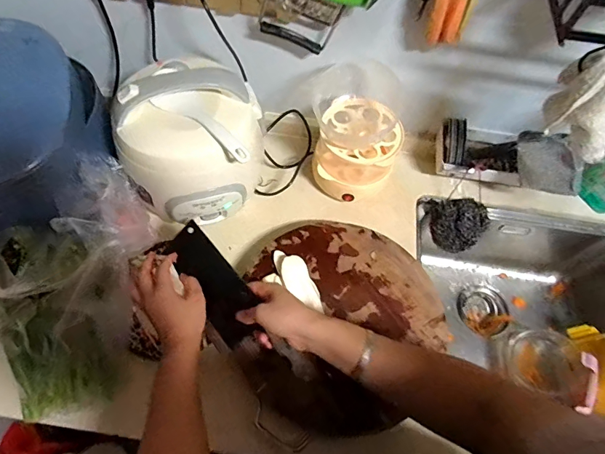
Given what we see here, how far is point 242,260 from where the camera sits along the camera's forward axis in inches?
25.12

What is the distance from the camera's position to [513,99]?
0.70 m

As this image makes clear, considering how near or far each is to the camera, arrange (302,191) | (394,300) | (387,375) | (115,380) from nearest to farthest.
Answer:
(387,375), (115,380), (394,300), (302,191)

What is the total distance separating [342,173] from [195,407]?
45.2cm

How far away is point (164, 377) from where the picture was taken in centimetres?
47.3

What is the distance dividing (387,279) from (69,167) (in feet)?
1.63

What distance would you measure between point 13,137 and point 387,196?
23.18 inches

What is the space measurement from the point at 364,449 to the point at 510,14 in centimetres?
63.3

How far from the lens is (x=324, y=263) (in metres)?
0.65

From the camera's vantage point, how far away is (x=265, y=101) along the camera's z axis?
0.78 metres

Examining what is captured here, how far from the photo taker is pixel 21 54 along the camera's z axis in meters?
0.55

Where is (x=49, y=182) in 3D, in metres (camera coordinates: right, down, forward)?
(-0.339, -0.059, 0.527)

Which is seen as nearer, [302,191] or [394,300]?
[394,300]

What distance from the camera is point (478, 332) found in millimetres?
859

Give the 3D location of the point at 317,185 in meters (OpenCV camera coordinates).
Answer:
(0.028, -0.077, 0.760)

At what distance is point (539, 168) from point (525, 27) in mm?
208

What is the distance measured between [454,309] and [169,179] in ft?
2.16

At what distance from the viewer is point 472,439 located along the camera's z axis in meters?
0.41

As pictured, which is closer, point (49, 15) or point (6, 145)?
point (6, 145)

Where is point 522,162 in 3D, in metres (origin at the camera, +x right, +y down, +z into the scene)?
(0.349, -0.102, 0.653)

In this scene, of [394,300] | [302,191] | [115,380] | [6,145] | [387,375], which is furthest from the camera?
[302,191]

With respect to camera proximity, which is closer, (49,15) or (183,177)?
(183,177)

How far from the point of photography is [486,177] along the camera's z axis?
738 mm
